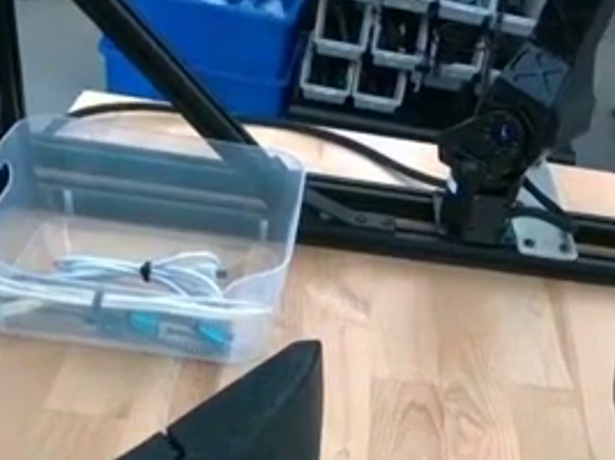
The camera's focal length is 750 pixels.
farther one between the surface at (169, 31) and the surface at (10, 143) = the surface at (169, 31)
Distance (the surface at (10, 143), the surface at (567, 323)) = 411 millimetres
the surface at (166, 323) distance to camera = 468 millimetres
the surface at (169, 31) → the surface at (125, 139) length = 1685 millimetres
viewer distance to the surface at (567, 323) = 542 millimetres
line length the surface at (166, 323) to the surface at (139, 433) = 70 millimetres
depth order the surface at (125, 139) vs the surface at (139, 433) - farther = the surface at (125, 139)
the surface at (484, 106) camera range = 514 millimetres
